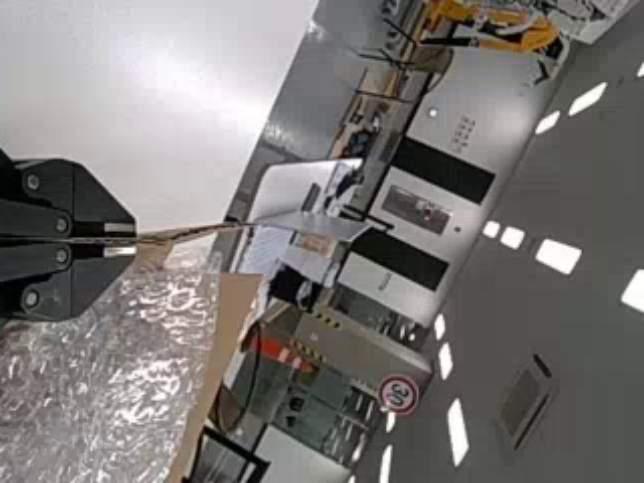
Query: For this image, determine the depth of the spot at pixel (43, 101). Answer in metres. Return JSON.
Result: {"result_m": 0.26}
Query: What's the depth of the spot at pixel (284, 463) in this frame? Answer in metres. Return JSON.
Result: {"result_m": 10.47}
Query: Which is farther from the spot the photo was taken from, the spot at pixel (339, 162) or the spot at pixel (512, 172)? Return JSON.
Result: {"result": "spot at pixel (512, 172)"}
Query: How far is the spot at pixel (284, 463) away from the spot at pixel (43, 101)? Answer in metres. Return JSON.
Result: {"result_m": 11.61}
